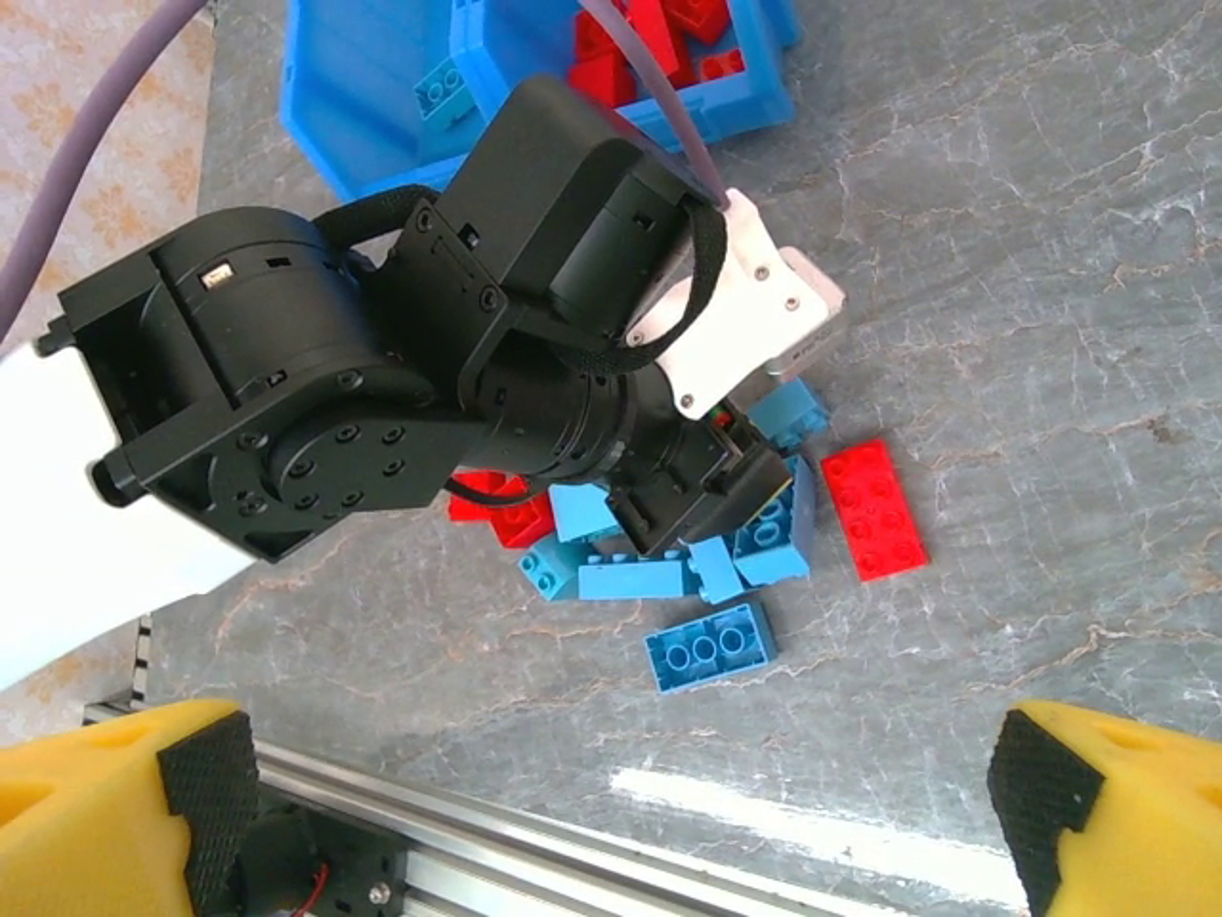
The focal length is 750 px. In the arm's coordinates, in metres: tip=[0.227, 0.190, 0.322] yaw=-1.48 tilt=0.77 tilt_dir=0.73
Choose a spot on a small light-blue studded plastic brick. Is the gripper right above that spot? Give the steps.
Small light-blue studded plastic brick: at (604, 577)
Where the gripper would land: (943, 604)
Gap right in the image ~ -0.169 m
Gap up in the image ~ 0.011 m
Image right, in the arm's axes = (cos(yaw), sin(yaw)) = (cos(-1.48), sin(-1.48)) = (0.091, -0.996)
Image up, in the arm's axes = (-sin(yaw), cos(yaw)) = (0.996, 0.091)
Move = gap right * image right + gap up * image up = -0.169 * (0.091, -0.996) + 0.011 * (0.996, 0.091) = (-0.004, 0.169) m
Goal = tip + move = (0.227, 0.190) + (-0.004, 0.169) = (0.223, 0.359) m
Length of the move = sqrt((-0.004)**2 + 0.169**2) = 0.169 m
Lined up (within 0.02 m)? 0.169 >= 0.02, so no
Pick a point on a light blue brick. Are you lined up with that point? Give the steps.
Light blue brick: at (732, 640)
Where the gripper would land: (943, 604)
Gap right in the image ~ -0.101 m
Gap up in the image ~ -0.020 m
Image right, in the arm's axes = (cos(yaw), sin(yaw)) = (cos(-1.48), sin(-1.48)) = (0.091, -0.996)
Image up, in the arm's axes = (-sin(yaw), cos(yaw)) = (0.996, 0.091)
Move = gap right * image right + gap up * image up = -0.101 * (0.091, -0.996) + (-0.020) * (0.996, 0.091) = (-0.029, 0.099) m
Goal = tip + move = (0.227, 0.190) + (-0.029, 0.099) = (0.198, 0.289) m
Length of the move = sqrt((-0.029)**2 + 0.099**2) = 0.103 m
Lined up (within 0.02 m)? 0.103 >= 0.02, so no
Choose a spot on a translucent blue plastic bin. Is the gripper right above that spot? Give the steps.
Translucent blue plastic bin: at (506, 42)
Where the gripper would land: (943, 604)
Gap right in the image ~ -0.193 m
Gap up in the image ~ 0.304 m
Image right, in the arm's axes = (cos(yaw), sin(yaw)) = (cos(-1.48), sin(-1.48)) = (0.091, -0.996)
Image up, in the arm's axes = (-sin(yaw), cos(yaw)) = (0.996, 0.091)
Move = gap right * image right + gap up * image up = -0.193 * (0.091, -0.996) + 0.304 * (0.996, 0.091) = (0.285, 0.220) m
Goal = tip + move = (0.227, 0.190) + (0.285, 0.220) = (0.512, 0.410) m
Length of the move = sqrt(0.285**2 + 0.220**2) = 0.360 m
Lined up (within 0.02 m)? 0.360 >= 0.02, so no
